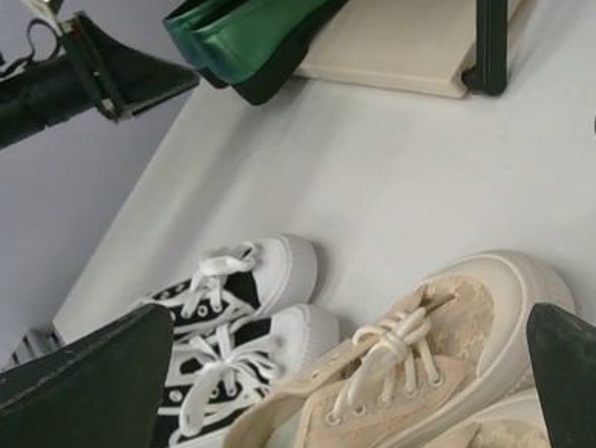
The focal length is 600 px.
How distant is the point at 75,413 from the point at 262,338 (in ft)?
1.191

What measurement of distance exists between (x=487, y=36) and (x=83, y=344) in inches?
16.67

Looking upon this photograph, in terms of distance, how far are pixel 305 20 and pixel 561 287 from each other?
1.540ft

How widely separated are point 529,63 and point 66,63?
0.424 m

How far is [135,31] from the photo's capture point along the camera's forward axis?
94.4 centimetres

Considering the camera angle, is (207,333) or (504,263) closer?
(504,263)

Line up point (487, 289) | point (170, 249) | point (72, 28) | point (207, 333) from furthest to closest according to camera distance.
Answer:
1. point (170, 249)
2. point (72, 28)
3. point (207, 333)
4. point (487, 289)

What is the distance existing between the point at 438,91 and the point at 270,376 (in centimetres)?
27.6

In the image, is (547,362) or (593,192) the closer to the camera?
(547,362)

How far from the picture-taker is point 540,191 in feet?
1.334

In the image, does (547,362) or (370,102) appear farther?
(370,102)

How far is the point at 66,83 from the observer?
0.596 m

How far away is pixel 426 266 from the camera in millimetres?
452

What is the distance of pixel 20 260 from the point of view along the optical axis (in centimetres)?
94.4

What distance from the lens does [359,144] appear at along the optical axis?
586mm

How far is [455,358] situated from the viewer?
332 millimetres

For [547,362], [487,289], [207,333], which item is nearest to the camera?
[547,362]

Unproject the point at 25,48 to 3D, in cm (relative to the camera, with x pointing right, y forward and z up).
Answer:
(-37.6, 87.8, 24.3)

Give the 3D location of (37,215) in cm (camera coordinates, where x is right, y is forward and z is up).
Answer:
(-38.6, 93.9, 1.2)

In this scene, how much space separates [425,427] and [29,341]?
77.7 cm

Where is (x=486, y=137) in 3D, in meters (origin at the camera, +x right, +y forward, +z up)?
(0.151, 0.469, 0.069)

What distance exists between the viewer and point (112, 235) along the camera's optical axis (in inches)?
36.19

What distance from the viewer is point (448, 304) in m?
0.349
